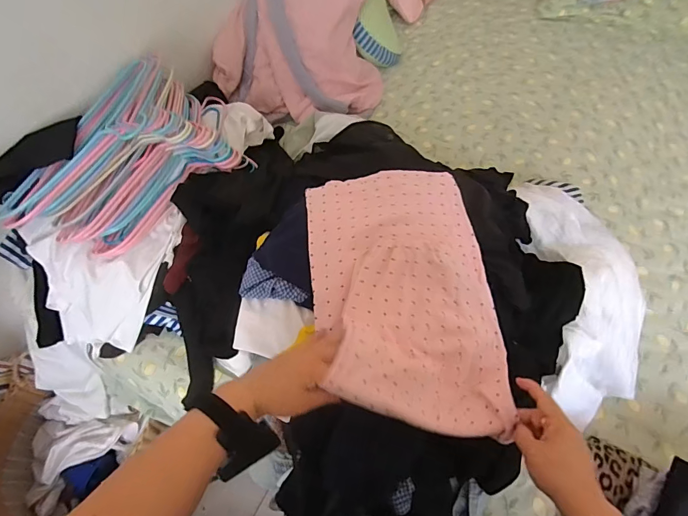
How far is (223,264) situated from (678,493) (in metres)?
0.791

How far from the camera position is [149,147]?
0.781 meters

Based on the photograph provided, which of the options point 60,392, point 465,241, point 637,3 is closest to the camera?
point 465,241

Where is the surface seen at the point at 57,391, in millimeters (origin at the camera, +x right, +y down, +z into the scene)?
(-705, 328, 928)

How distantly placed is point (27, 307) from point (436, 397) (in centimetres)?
87.6

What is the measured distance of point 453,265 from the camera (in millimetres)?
567

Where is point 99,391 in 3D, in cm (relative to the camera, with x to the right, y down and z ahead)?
(-61.9, 33.8, 95.7)

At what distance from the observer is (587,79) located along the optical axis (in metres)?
1.180

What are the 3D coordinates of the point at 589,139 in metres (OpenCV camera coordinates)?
(0.660, -0.320, 1.070)

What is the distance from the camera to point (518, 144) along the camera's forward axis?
1056 millimetres

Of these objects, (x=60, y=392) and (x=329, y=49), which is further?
(x=329, y=49)

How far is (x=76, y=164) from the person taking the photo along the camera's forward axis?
0.711 m

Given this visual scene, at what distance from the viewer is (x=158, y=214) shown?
31.09 inches

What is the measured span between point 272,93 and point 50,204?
632mm

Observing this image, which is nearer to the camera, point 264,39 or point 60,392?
point 60,392

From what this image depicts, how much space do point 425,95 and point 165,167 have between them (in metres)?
0.781

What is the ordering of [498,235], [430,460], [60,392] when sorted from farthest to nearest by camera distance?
[60,392], [498,235], [430,460]

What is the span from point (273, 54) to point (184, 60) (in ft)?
0.834

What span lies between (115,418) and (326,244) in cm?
75.9

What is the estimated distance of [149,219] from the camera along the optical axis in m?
0.782

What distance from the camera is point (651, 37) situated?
1.248m

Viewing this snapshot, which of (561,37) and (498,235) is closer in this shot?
(498,235)

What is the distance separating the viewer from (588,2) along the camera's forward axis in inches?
51.69
